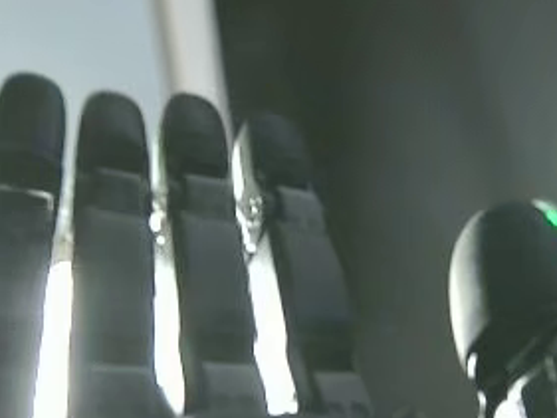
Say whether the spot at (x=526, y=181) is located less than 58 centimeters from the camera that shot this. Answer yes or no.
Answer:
No.
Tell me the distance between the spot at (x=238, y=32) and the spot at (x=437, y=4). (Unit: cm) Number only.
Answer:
23.7
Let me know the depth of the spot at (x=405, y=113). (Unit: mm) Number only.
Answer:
819
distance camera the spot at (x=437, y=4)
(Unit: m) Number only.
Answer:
0.773
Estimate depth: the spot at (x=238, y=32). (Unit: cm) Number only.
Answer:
82.5
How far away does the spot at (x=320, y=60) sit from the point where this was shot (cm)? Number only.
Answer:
81.8
